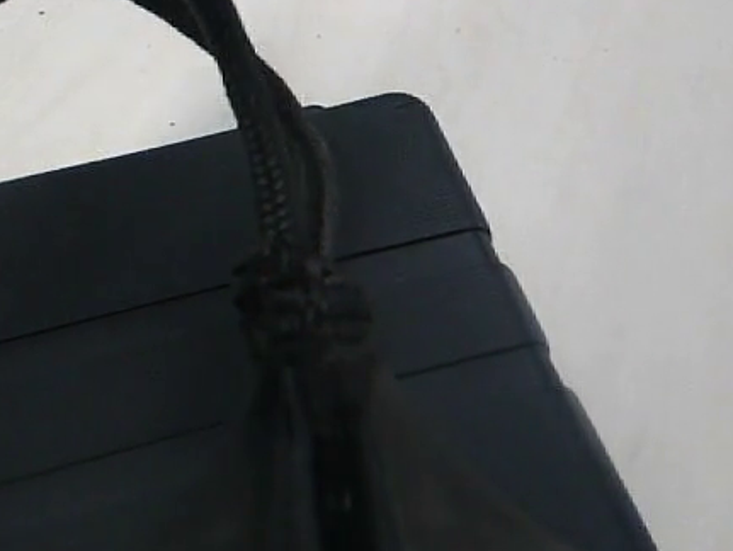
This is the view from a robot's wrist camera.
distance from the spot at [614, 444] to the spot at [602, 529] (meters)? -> About 0.103m, straight-line.
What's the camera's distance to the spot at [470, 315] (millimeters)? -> Roughly 189mm.
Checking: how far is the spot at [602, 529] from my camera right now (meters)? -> Depth: 0.164m.
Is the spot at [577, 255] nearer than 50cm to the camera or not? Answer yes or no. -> Yes
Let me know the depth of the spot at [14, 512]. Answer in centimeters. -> Approximately 16.3cm.
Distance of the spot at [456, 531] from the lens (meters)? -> 0.076m.
